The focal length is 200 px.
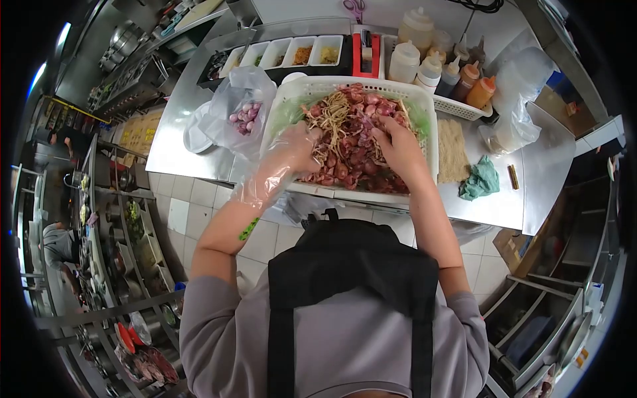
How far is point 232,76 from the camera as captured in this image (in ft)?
1.094

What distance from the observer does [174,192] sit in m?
1.536

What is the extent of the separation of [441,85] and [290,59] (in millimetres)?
405

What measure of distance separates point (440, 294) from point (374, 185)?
0.761 feet

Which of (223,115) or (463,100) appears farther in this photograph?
(223,115)

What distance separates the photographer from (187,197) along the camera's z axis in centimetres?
150.8

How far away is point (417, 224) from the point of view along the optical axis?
0.313 metres

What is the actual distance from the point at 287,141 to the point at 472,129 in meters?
0.502

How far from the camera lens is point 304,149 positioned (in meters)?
0.349

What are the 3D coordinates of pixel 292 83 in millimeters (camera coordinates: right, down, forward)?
(-67, -275, 403)

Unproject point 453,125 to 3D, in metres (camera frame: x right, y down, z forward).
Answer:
(0.339, -0.202, 0.418)

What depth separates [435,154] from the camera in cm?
34.0

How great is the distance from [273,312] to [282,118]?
340mm

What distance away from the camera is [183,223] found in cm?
148.7

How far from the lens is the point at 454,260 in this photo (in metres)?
0.302

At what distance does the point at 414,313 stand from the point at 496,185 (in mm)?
405

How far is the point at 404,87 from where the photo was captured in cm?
37.4

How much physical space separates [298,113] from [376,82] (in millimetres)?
191

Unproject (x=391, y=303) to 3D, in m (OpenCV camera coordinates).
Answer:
(0.081, 0.118, 0.210)
